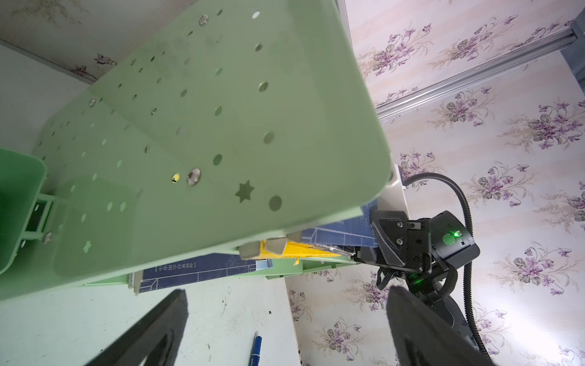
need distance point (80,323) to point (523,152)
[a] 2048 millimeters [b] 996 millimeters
[b]
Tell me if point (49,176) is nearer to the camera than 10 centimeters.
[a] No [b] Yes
[a]
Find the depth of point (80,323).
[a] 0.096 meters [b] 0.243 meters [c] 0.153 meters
[b]
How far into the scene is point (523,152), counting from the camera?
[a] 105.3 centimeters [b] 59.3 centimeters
[b]
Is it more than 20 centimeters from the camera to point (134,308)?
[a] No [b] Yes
[b]
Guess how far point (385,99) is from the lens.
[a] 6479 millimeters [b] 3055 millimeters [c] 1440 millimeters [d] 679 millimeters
[d]
